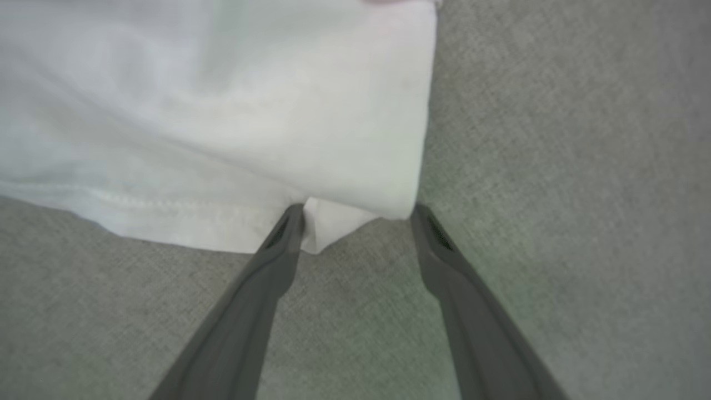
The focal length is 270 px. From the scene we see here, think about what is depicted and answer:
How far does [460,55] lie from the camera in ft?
0.282

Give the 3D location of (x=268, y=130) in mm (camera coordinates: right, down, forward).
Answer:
(-26, -20, 83)

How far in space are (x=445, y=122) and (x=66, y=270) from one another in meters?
0.142

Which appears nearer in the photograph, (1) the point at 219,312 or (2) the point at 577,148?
(1) the point at 219,312

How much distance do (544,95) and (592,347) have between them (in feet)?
0.416

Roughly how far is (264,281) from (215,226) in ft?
0.104

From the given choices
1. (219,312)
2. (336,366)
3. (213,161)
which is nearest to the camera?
(219,312)

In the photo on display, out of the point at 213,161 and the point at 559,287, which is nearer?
the point at 213,161

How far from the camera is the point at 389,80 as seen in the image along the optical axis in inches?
3.36

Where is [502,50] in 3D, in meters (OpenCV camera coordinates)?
(0.049, -0.048, 0.087)

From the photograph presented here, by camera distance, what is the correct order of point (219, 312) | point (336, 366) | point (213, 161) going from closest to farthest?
1. point (219, 312)
2. point (213, 161)
3. point (336, 366)

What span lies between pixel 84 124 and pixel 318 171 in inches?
2.86

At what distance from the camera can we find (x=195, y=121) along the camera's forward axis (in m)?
0.081

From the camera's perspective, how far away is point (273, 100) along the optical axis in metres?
0.084

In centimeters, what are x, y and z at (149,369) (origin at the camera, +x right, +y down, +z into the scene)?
(-8.2, 7.0, 10.5)

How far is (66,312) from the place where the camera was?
0.095 meters

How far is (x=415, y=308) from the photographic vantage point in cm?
10.6

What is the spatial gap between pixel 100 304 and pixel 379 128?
11.9 cm

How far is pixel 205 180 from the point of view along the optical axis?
8.7cm

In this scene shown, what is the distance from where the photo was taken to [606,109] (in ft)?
0.321

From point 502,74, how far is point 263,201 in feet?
0.299

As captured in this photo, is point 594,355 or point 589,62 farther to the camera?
point 594,355

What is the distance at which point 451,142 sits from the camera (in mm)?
92
